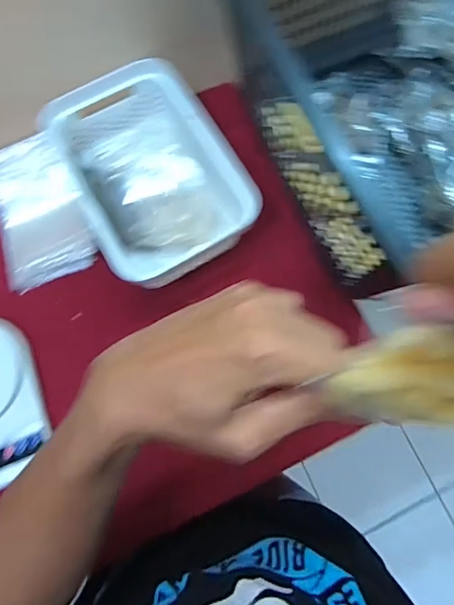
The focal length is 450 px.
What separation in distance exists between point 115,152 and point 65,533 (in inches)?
17.58

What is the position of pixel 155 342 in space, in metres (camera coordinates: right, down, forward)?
(-0.039, 0.016, 0.246)

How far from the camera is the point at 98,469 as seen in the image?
26.5 cm

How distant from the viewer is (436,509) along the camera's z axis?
141.2 cm

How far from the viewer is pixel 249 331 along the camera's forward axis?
0.22 m

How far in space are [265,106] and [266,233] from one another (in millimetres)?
174

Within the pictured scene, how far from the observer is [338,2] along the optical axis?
0.49 meters

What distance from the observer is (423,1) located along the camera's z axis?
21.24 inches

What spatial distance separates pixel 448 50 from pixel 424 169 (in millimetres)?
151

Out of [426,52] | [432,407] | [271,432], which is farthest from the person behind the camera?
[426,52]

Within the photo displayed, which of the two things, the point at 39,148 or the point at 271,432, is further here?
the point at 39,148

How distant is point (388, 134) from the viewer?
0.58m

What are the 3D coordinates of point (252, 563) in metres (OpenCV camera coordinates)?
(0.018, 0.203, 0.438)

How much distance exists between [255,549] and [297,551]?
0.132 ft

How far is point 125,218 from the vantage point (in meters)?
0.56

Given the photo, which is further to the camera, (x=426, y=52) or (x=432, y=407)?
(x=426, y=52)

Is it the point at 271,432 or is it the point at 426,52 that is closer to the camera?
the point at 271,432

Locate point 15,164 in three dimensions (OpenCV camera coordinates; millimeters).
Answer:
(-274, -183, 534)

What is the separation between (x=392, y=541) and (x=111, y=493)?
4.444 feet

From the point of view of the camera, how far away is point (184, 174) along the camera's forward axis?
56.6 cm

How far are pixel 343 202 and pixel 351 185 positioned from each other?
0.03 metres

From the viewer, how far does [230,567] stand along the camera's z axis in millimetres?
432

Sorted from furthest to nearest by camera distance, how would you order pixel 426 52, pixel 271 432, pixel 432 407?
pixel 426 52 → pixel 271 432 → pixel 432 407
